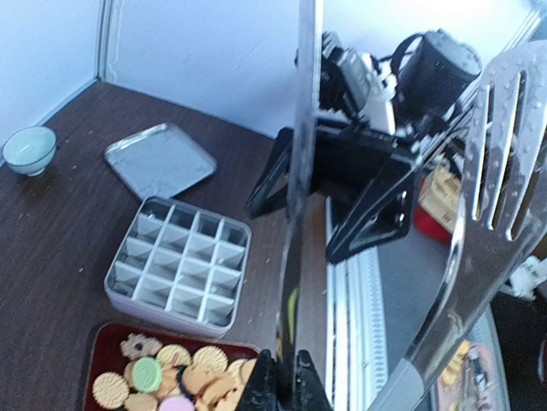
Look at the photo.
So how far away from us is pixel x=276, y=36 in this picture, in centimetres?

61.5 cm

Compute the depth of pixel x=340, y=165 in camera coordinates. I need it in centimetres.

21.6 cm

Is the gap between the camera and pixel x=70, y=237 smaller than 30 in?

yep

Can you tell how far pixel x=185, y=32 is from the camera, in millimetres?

618 mm

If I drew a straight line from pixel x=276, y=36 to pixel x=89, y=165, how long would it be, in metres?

0.519 m

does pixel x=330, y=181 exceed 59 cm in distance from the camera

nope

